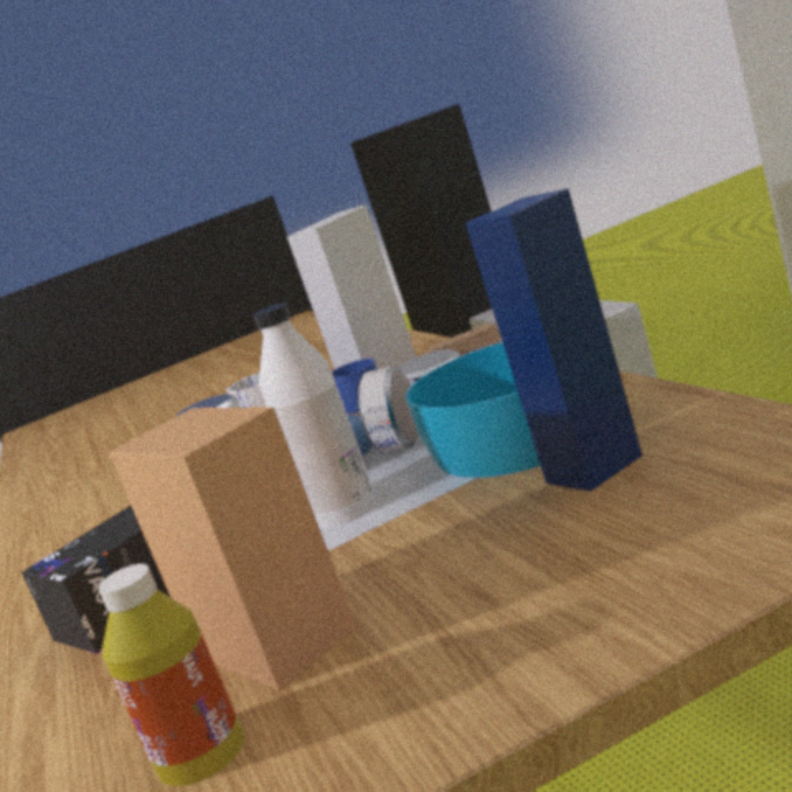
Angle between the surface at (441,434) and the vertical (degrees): 4
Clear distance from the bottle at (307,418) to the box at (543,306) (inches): 6.3
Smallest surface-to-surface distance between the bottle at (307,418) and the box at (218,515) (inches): 4.9
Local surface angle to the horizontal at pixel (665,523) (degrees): 0
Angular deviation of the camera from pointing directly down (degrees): 74
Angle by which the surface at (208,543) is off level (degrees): 90
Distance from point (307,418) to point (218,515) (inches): 9.3
